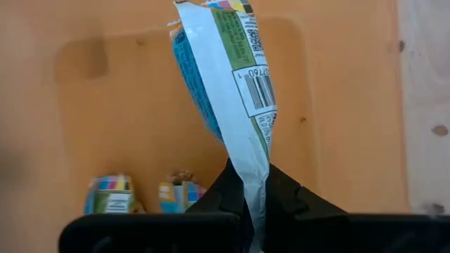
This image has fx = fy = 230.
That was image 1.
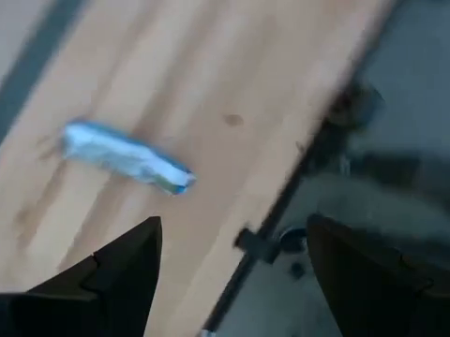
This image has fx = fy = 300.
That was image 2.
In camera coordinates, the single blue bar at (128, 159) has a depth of 296 mm.
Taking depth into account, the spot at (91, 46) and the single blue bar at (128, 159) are 113 mm apart.
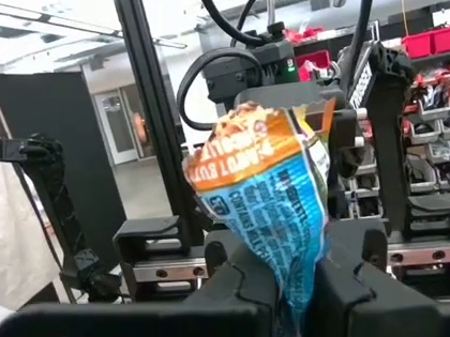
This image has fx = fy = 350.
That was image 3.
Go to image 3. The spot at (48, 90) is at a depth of 2694 mm.
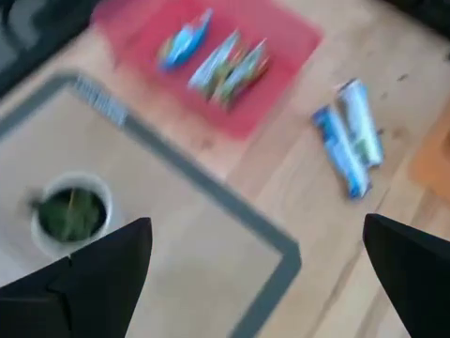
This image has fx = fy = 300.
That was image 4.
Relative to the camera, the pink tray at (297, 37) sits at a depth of 431 mm.
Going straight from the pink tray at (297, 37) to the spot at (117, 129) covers 281 mm.
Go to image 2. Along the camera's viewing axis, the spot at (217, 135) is 337 mm out.
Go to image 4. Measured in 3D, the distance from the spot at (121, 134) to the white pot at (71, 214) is 149 mm.
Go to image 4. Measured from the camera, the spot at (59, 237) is 272 mm away.
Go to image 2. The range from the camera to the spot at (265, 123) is 354 mm.
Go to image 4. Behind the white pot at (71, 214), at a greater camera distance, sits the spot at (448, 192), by 137 mm.
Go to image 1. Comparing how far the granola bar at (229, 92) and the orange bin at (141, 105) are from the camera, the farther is the orange bin.
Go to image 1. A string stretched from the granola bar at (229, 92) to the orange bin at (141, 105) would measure 87 mm.
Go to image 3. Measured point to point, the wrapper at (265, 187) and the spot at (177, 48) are 5537 mm apart.
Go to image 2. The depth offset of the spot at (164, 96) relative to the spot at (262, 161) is -50 mm.
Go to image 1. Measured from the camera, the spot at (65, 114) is 153 mm away.
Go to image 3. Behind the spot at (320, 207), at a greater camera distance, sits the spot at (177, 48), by 5185 mm.
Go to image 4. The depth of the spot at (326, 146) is 424 mm.
